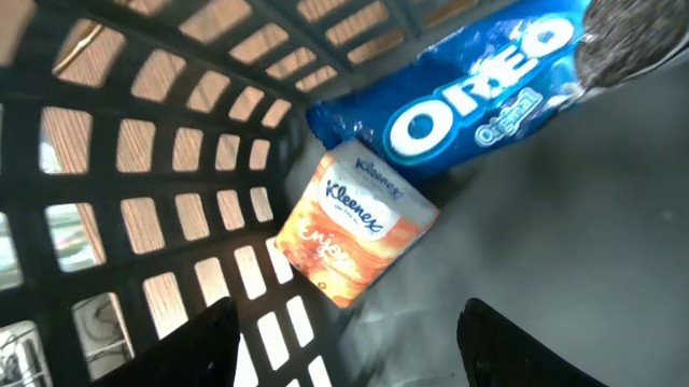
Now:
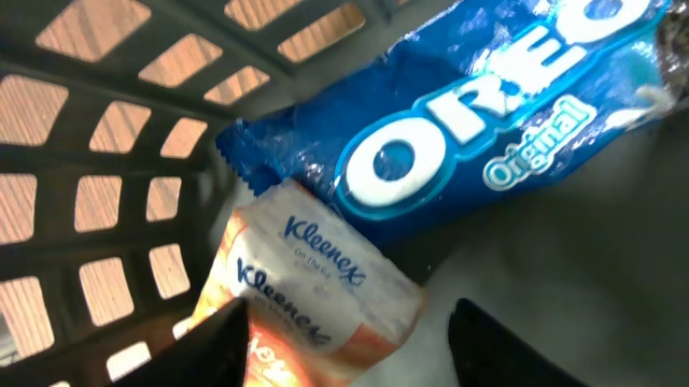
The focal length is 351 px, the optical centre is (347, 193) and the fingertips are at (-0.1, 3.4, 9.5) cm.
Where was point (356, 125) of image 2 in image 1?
[397, 104]
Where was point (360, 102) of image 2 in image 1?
[399, 90]
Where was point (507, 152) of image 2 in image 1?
[491, 121]
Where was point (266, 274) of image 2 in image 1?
[346, 188]
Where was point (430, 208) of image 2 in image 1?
[442, 156]
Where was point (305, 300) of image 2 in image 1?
[368, 204]
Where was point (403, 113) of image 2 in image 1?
[427, 97]
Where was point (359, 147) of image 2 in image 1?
[398, 118]
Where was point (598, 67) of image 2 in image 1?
[543, 71]
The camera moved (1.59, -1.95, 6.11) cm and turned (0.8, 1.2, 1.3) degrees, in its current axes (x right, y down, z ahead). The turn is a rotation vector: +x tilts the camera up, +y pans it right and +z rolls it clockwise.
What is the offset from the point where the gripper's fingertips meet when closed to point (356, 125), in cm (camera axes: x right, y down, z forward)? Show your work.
In image 1: (397, 104)
Lens distortion: small
Corrected for the turn = (397, 104) rotated by (-0.8, -1.2, -1.3) degrees = (387, 108)
Shift in x = 387 - 356 = 31 px
Pixels from centre = 387 - 347 = 40 px
Depth = (focal length × move right - pixels from centre × move ahead) / shift = (351 × 1.59 - 40 × 6.11) / 31 = (558.09 - 244.4) / 31 = 313.69 / 31 = 10.1 cm
Right of the camera = (x - centre x) × depth / focal length = (356 - 347) × 10.1 / 351 = 0.3 cm
Down from the camera = (y - centre y) × depth / focal length = (125 - 193) × 10.1 / 351 = -2.0 cm
Offset = (right, down, depth) - fingertips = (0.3, -2.0, 10.1) - (-0.1, 3.4, 9.5) = (0.4, -5.4, 0.6) cm
Between the fingers? no
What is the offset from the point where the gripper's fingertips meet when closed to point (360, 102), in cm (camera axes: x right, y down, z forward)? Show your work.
In image 1: (399, 90)
Lens distortion: small
Corrected for the turn = (399, 90) rotated by (-0.8, -1.2, -1.3) degrees = (389, 95)
Shift in x = 389 - 360 = 29 px
Pixels from centre = 389 - 347 = 42 px
Depth = (focal length × move right - pixels from centre × move ahead) / shift = (351 × 1.59 - 42 × 6.11) / 29 = (558.09 - 256.62) / 29 = 301.47 / 29 = 10.4 cm
Right of the camera = (x - centre x) × depth / focal length = (360 - 347) × 10.4 / 351 = 0.4 cm
Down from the camera = (y - centre y) × depth / focal length = (102 - 193) × 10.4 / 351 = -2.7 cm
Offset = (right, down, depth) - fingertips = (0.4, -2.7, 10.4) - (-0.1, 3.4, 9.5) = (0.5, -6.1, 0.9) cm
Between the fingers? no
